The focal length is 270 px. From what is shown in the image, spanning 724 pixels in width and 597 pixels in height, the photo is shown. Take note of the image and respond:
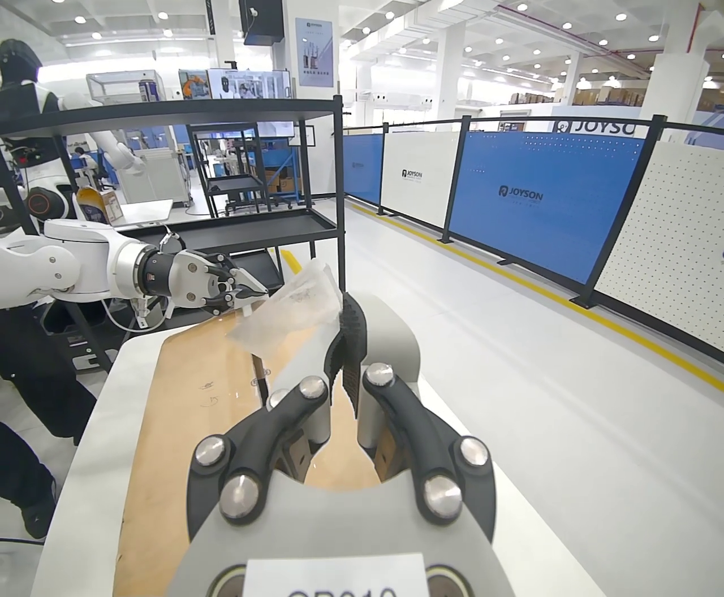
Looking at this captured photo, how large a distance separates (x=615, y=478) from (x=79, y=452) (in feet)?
4.952

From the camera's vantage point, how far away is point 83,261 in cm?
31.7

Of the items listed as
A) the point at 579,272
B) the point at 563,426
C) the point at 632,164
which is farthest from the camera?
the point at 579,272

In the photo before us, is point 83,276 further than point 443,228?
No

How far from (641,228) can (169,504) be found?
2312 millimetres

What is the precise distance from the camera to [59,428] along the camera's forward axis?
2.463 ft

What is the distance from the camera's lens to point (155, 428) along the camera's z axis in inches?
10.34

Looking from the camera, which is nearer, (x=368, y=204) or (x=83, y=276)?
(x=83, y=276)

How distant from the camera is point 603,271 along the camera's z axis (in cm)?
172.8

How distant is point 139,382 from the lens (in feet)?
1.718

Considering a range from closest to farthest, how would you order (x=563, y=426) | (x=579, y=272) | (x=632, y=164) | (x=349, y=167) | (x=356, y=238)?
(x=563, y=426) < (x=632, y=164) < (x=579, y=272) < (x=356, y=238) < (x=349, y=167)

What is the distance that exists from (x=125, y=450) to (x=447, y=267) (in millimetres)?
2292

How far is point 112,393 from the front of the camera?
49.8cm

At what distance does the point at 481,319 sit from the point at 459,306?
16.4 centimetres

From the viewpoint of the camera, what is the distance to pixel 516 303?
1.874 m

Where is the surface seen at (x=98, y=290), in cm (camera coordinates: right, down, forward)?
(-30.7, -1.7, 33.0)

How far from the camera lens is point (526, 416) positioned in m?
1.151

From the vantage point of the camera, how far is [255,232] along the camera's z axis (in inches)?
35.12

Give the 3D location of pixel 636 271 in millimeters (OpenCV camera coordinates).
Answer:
(1732, -206, 1565)

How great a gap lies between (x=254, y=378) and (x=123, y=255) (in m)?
0.220

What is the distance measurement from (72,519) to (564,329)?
211.4cm

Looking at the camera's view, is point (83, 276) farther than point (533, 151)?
No

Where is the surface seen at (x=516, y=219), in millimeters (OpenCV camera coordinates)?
(1351, -687, 2189)
